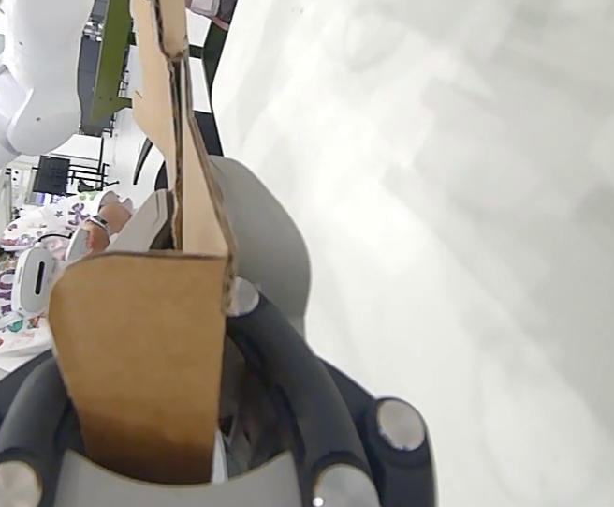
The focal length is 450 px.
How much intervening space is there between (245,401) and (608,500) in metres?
0.171

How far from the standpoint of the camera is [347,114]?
35.6 centimetres

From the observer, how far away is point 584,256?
0.662 feet

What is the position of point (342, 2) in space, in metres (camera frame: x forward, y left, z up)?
(0.359, -0.031, 0.209)

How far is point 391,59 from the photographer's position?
1.007 feet

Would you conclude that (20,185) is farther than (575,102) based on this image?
Yes

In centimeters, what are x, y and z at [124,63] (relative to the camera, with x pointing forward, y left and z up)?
(88.1, 39.9, 42.0)

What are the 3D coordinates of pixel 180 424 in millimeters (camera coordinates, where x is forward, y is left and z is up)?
(74, 21, -28)

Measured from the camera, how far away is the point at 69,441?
67mm

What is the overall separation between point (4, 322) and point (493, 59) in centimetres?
102.9

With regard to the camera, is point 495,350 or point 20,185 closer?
point 495,350

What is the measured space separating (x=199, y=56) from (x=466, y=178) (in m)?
1.057

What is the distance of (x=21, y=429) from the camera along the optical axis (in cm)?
6.1

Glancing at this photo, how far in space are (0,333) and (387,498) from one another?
1066mm

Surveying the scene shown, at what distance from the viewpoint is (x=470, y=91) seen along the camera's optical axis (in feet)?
0.822

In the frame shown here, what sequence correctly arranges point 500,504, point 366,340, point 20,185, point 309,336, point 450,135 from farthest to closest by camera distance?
1. point 20,185
2. point 309,336
3. point 366,340
4. point 450,135
5. point 500,504

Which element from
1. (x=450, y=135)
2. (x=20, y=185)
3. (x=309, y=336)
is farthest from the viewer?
(x=20, y=185)

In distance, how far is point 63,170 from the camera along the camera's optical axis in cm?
450.0

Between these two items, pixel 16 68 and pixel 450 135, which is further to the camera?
pixel 16 68

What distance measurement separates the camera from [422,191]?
28.6 centimetres

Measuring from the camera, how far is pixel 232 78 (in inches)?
24.00

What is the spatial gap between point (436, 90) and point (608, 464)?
194 mm

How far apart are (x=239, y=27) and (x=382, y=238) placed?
42.6 centimetres
